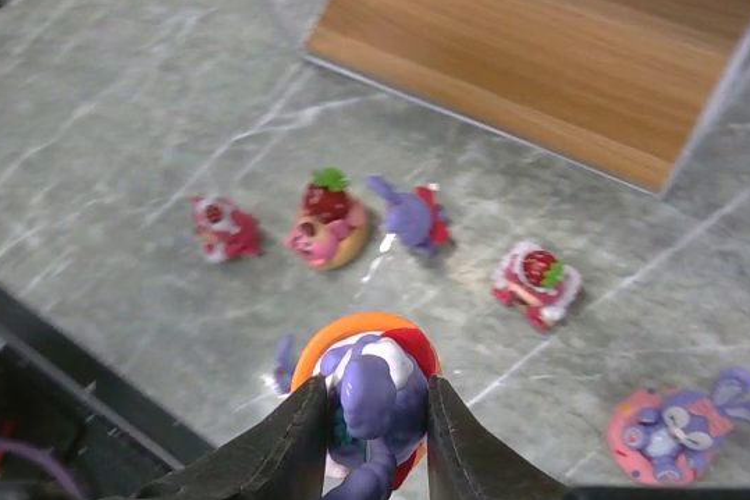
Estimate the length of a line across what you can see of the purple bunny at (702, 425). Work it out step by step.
Real size ~ 6.8 cm
Edges: (645, 457), (748, 400)
Size in the image = sqrt((748 - 645)**2 + (457 - 400)**2) = 118 px
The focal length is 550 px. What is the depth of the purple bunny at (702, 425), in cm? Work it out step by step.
Distance from the camera = focal length * real size / size in the image = 550 * 6.8 / 118 = 31.7 cm
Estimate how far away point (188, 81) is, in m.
0.468
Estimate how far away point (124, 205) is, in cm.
47.0
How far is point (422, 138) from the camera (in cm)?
41.2
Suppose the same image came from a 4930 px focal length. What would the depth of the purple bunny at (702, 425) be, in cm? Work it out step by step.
Distance from the camera = focal length * real size / size in the image = 4930 * 6.8 / 118 = 284.1 cm
